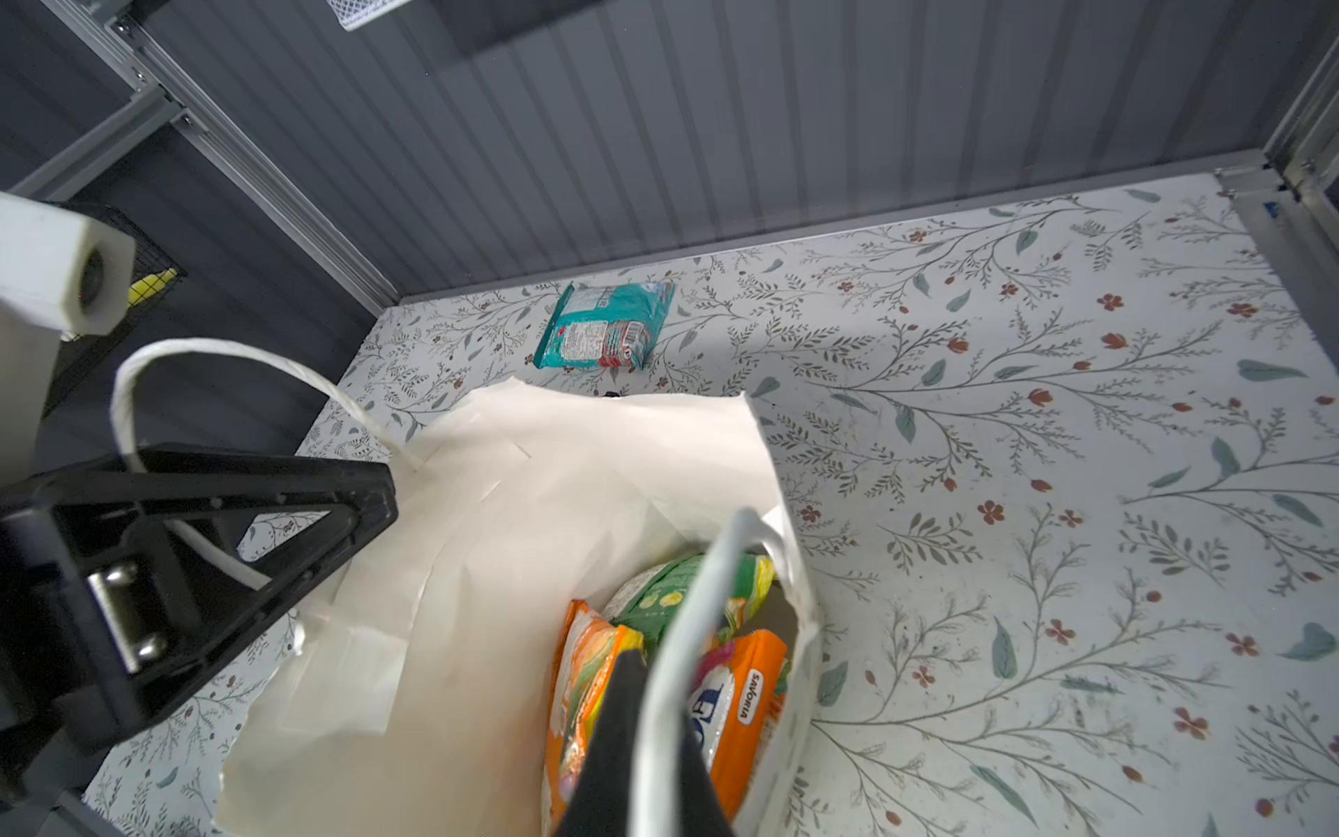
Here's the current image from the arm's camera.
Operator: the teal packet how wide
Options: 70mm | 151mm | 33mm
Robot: 151mm
